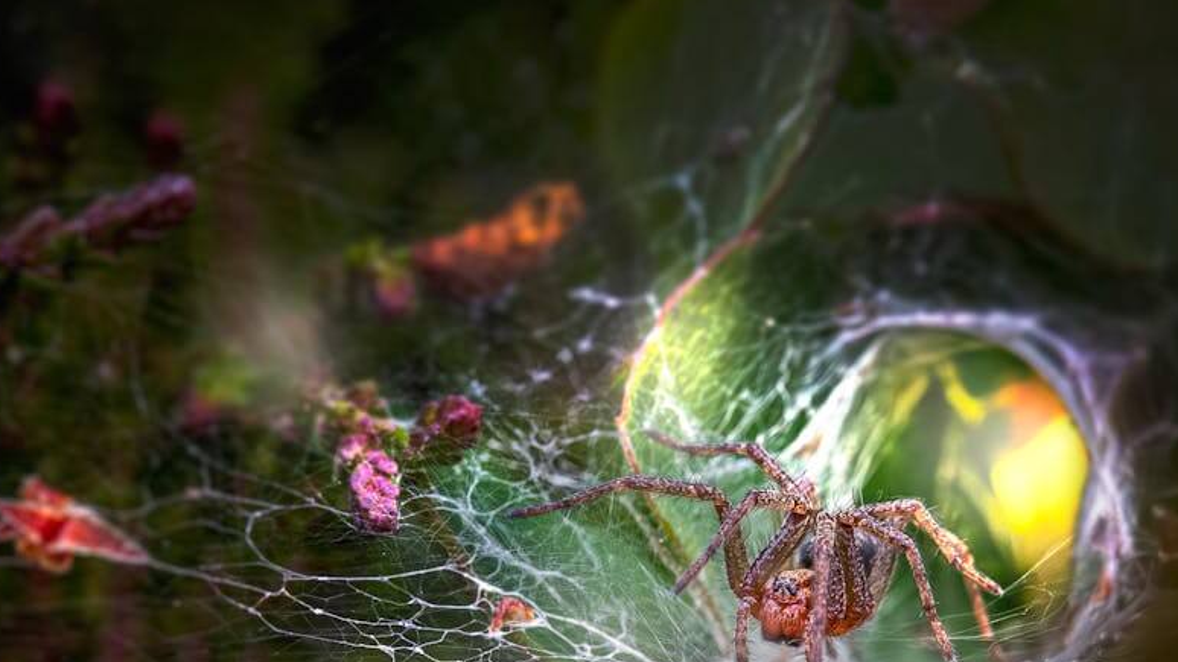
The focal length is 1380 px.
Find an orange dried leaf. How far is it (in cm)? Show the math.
Location: (501, 242)
Edge pixels: (428, 279), (580, 201)
Apparent size = √((580 - 428)² + (279 - 201)²) = 171 px
Physical size ≈ 1.2 cm
Depth = focal length × physical size / apparent size = 1380 × 1.2 / 171 = 9.7 cm
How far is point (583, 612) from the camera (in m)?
0.080
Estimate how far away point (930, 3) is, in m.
0.101
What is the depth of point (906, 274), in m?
0.108
